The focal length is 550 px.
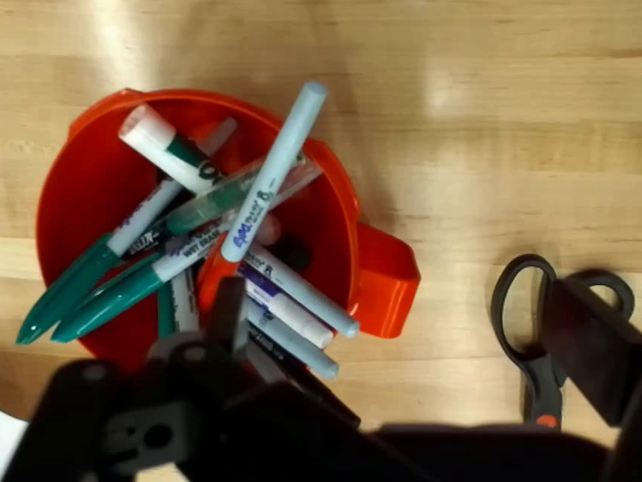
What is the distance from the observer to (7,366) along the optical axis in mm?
354

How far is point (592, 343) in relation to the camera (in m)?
0.14

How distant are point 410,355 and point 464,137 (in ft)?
0.42

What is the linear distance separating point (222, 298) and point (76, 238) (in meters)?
0.15

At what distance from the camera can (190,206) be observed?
23.4cm

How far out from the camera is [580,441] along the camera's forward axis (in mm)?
95

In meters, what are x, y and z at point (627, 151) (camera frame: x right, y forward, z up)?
(0.151, 0.278, 0.044)

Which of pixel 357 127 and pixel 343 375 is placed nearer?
pixel 357 127

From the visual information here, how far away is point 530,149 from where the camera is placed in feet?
0.92

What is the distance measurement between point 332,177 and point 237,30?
11.3 cm

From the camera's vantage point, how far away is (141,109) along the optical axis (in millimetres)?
230

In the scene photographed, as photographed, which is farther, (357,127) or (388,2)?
(357,127)

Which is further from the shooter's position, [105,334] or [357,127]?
[357,127]

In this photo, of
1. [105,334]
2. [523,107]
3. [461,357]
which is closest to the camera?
[105,334]

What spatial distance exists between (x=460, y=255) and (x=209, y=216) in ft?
0.47

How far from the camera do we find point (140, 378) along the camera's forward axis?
0.364ft

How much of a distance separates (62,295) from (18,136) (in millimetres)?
127

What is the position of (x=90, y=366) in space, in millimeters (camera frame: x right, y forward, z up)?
(-44, 103, -24)

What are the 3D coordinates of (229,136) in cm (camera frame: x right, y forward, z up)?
(-4.7, 28.1, 5.4)

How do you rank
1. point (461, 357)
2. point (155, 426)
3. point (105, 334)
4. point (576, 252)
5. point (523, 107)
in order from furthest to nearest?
point (461, 357)
point (576, 252)
point (523, 107)
point (105, 334)
point (155, 426)

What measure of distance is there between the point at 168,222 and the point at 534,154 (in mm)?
183

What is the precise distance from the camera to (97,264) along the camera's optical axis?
0.758 feet

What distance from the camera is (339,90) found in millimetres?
278
